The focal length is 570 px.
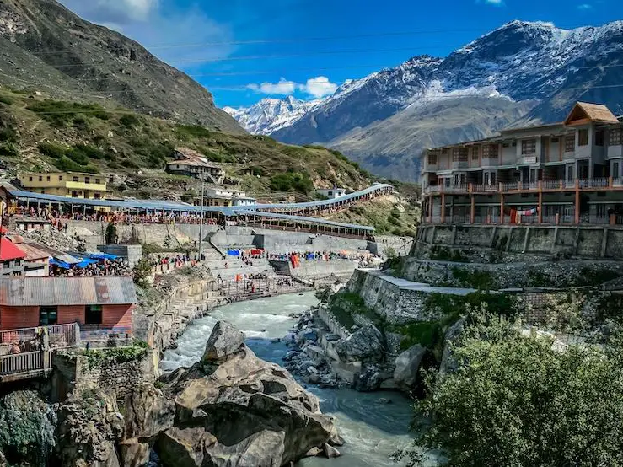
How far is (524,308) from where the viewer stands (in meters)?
30.1

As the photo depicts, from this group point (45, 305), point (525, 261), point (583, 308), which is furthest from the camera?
point (525, 261)

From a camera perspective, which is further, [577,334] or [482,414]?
[577,334]

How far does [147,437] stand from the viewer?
62.8 ft

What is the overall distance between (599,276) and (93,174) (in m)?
59.4

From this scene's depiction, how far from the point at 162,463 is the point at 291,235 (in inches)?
2269

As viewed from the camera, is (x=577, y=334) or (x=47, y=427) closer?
(x=47, y=427)

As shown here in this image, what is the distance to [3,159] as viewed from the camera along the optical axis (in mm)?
79767

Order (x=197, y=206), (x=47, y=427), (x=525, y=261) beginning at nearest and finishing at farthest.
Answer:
(x=47, y=427) → (x=525, y=261) → (x=197, y=206)

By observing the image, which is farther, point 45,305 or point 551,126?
point 551,126

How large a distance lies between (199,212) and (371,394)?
156ft

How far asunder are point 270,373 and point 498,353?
11.0 meters

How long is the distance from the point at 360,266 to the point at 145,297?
36537 millimetres

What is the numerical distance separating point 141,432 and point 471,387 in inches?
435

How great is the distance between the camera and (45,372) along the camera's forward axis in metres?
18.9

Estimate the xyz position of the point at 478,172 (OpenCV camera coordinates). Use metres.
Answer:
(13.19, -4.83, 45.00)

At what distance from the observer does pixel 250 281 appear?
59.3 meters

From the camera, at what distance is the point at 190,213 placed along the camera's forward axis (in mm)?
72047

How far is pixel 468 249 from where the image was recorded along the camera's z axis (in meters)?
40.8

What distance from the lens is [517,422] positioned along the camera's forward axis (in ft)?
44.3

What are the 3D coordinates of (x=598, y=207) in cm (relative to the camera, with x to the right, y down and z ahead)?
(1843, -165, 3639)

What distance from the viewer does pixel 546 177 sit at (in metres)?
39.8

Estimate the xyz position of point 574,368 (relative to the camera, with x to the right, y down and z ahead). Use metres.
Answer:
(6.55, 3.37, 14.15)
